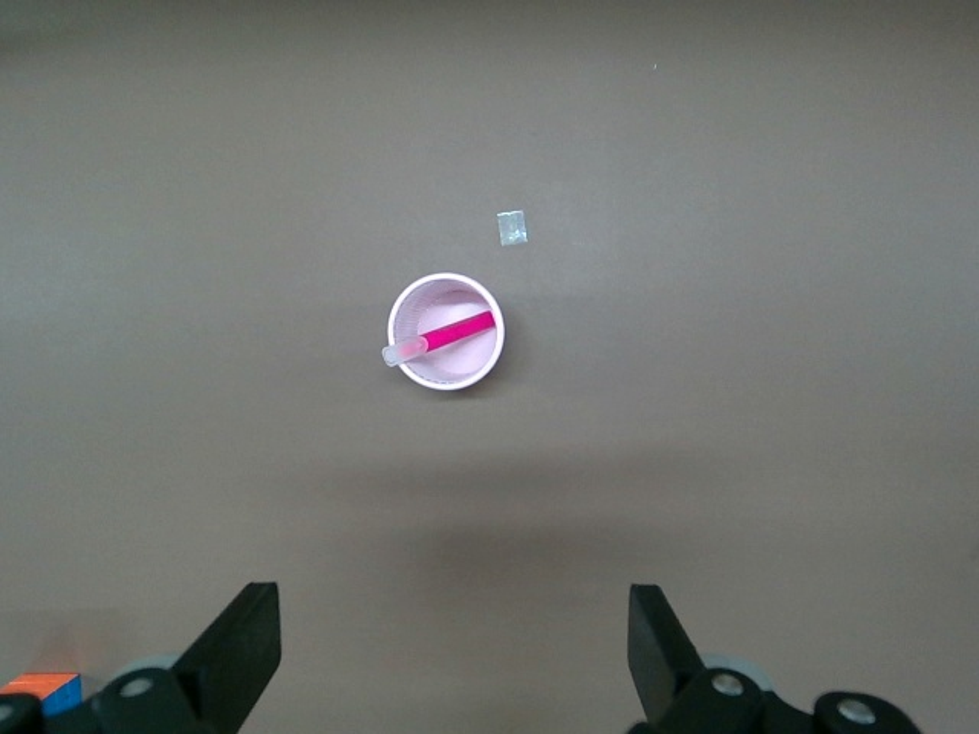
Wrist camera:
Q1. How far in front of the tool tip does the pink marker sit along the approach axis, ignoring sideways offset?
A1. 32.3 centimetres

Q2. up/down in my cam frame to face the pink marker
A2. Up

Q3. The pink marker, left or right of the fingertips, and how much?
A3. 3.4 centimetres to the left

